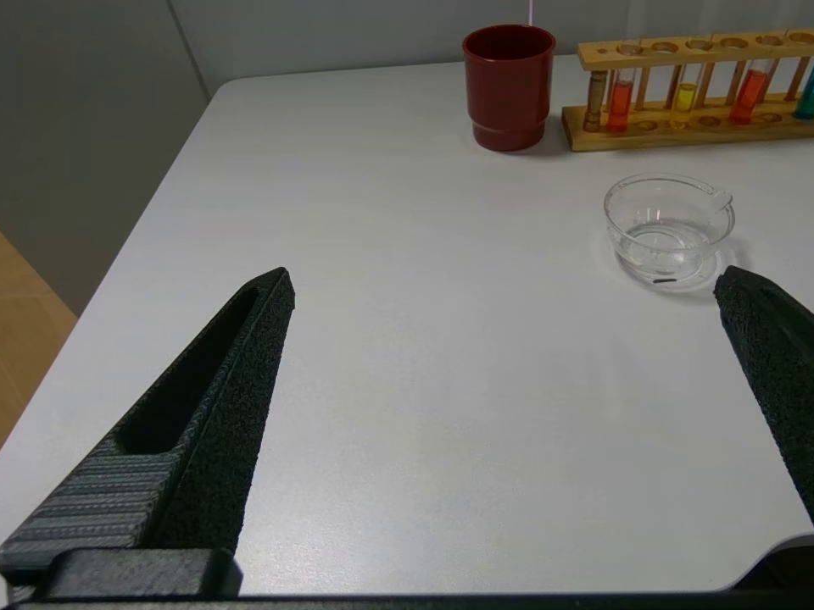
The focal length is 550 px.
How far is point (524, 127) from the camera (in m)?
0.495
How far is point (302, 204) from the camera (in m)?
0.474
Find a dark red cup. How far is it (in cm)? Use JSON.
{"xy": [514, 113], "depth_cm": 48.4}
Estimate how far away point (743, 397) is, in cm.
31.9
